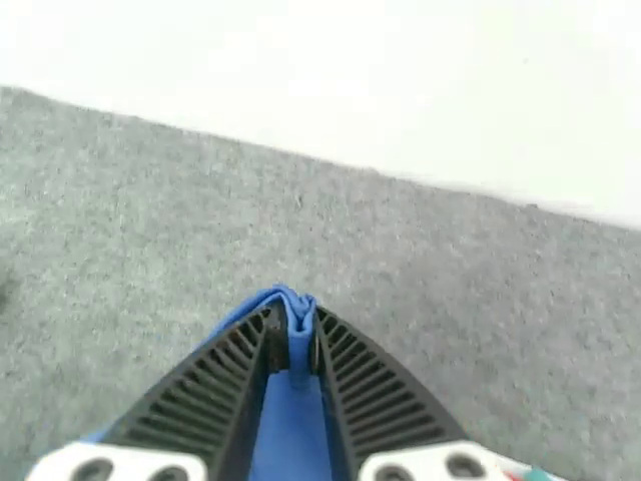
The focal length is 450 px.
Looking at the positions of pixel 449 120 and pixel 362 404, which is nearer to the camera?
pixel 362 404

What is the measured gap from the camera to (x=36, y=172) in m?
0.374

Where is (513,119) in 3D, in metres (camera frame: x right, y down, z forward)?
(0.145, -0.086, 0.337)

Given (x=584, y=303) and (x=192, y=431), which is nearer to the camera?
(x=192, y=431)

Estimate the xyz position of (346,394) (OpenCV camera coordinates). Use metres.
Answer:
(0.006, 0.033, 0.096)

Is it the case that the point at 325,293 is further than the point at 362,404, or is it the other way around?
the point at 325,293

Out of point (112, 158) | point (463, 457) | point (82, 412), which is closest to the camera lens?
point (463, 457)

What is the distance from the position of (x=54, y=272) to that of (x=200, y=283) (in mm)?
107

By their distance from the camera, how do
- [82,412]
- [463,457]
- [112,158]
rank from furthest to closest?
[112,158], [82,412], [463,457]

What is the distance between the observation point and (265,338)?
12.1 cm

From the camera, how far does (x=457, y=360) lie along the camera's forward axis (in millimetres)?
321

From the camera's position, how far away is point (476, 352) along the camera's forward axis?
1.062 feet

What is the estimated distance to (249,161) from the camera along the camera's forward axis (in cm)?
38.9

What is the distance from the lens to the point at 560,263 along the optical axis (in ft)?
1.172

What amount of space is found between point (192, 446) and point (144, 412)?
1.4 centimetres

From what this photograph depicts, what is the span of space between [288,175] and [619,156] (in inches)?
10.05

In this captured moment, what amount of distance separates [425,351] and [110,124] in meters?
0.321

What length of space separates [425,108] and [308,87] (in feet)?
0.301

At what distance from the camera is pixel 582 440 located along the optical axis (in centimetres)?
29.9

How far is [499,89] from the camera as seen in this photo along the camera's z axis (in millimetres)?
319

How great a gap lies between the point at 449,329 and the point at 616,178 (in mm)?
181

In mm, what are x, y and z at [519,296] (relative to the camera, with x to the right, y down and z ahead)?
(153, 45, 344)

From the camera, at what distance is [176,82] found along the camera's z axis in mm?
384
